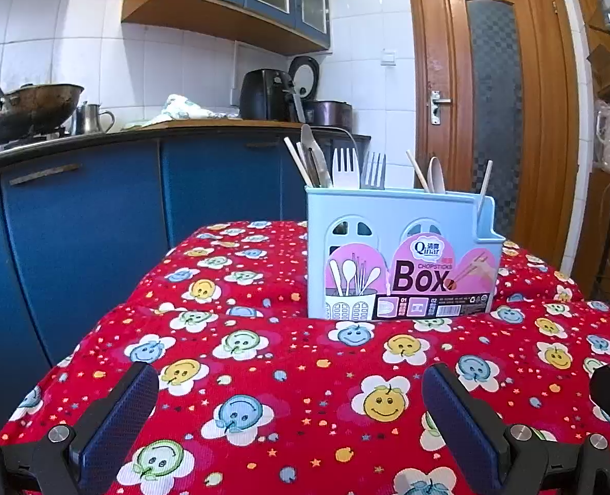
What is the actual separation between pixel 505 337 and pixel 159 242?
2.356ft

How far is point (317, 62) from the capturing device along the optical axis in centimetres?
159.0

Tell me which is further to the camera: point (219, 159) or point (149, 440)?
point (219, 159)

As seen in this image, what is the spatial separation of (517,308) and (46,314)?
76.6 centimetres

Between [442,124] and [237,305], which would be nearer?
[237,305]

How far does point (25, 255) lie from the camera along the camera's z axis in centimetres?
42.6

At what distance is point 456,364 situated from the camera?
19.5 cm

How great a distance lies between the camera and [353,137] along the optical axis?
153.3cm

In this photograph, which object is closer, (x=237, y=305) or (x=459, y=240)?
(x=459, y=240)

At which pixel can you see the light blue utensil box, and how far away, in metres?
(404, 255), 0.252 metres

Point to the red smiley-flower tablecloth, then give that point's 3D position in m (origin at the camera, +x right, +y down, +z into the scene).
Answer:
[301,436], at (-0.001, 0.100, 0.149)

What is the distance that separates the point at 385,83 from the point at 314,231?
157.7cm

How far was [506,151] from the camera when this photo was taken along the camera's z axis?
1.279 metres

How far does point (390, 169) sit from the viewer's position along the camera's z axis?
64.18 inches

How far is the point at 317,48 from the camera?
1.543 metres

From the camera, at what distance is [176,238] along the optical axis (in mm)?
754

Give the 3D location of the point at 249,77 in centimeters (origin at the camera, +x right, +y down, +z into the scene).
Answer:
(-23.8, -75.9, 125.4)

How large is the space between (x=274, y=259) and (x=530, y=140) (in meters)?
1.486

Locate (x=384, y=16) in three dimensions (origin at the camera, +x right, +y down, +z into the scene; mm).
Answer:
(440, -1275, 1370)
